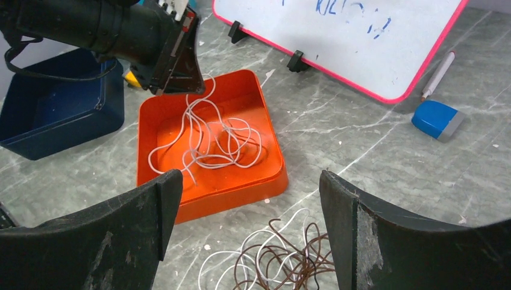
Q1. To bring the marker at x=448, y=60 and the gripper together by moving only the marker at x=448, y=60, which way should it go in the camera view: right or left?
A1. left

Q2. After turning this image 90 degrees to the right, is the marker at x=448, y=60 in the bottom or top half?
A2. bottom

